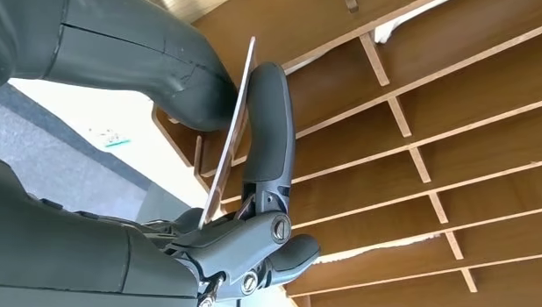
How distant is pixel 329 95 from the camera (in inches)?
6.83

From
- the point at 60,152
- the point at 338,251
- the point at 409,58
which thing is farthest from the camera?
the point at 60,152

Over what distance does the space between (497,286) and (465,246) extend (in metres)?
0.033

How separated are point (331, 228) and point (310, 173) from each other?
0.049 m

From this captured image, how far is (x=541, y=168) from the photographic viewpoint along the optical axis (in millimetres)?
184

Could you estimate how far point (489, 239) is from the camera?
0.200m

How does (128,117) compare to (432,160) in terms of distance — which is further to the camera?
(128,117)

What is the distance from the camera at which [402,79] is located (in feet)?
0.514

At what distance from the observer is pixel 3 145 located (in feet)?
4.726

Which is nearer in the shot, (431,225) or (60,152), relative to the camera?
(431,225)

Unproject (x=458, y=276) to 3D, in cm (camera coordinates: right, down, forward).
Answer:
(10.5, 7.0, 22.2)

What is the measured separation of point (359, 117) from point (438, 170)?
0.043 metres

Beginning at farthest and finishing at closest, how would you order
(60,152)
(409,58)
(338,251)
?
(60,152) > (338,251) > (409,58)

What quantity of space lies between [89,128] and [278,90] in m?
0.167

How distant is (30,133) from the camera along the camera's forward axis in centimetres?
139.8

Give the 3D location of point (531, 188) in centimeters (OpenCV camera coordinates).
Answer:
(11.8, 1.6, 18.1)

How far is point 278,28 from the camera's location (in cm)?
17.1

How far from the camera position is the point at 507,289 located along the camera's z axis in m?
0.209

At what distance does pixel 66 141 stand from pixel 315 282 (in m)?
1.490

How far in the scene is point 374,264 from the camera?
22.0 centimetres

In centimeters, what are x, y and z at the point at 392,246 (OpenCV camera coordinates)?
(6.8, 5.2, 22.0)

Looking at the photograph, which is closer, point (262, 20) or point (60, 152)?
point (262, 20)

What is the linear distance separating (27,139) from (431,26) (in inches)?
64.59
